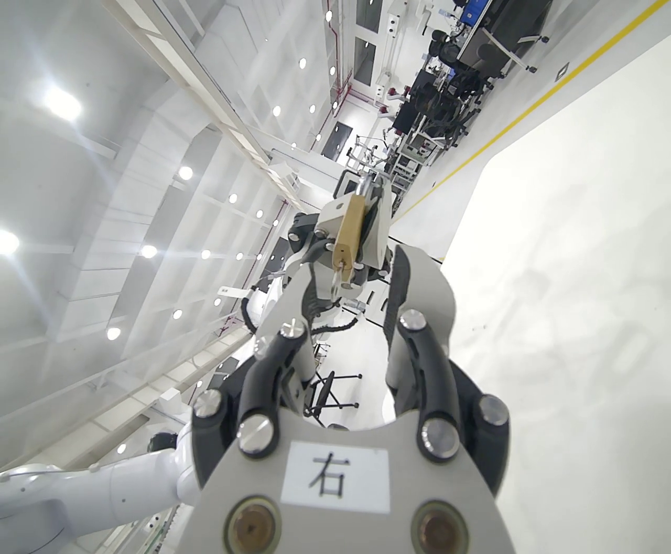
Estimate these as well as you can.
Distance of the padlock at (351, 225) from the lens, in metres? 0.134 m.
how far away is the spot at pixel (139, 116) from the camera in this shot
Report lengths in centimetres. 309.6 cm.
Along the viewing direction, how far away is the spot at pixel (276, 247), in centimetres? 677.1 cm.
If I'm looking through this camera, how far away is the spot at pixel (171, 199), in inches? 152.9 in.
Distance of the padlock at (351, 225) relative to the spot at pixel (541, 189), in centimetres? 34.1 cm.
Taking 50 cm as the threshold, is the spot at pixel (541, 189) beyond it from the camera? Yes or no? No.
